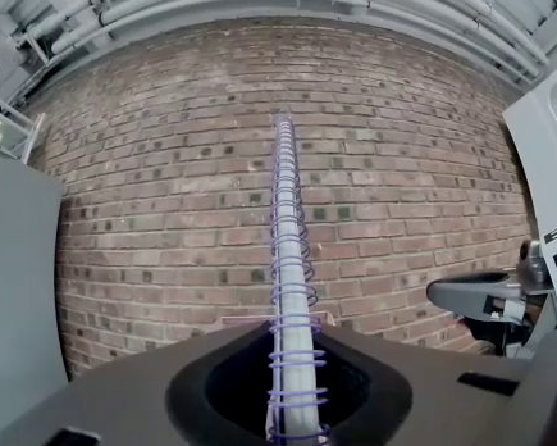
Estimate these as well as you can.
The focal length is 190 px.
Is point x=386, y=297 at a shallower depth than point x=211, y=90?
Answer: yes
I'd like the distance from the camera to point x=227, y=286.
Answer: approx. 0.549 m
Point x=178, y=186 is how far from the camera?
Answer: approx. 0.607 m
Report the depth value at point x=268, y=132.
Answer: approx. 0.642 m
